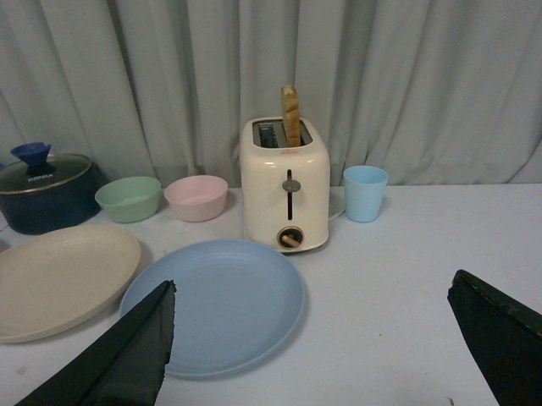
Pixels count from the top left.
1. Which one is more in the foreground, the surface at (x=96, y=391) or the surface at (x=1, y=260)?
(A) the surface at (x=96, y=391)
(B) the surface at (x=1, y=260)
A
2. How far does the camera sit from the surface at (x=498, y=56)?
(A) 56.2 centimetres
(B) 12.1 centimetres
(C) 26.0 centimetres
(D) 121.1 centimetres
A
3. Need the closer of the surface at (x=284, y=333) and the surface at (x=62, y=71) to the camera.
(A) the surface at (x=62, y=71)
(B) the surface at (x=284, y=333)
B
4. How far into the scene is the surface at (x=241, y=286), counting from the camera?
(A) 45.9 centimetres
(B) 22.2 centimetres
A
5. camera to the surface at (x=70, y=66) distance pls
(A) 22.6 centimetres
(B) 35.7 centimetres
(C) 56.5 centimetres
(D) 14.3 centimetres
C
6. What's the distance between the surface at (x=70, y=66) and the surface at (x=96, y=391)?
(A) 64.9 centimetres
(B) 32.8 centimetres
A
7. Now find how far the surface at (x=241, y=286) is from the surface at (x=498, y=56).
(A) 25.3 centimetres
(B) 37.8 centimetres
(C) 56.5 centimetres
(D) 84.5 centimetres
C
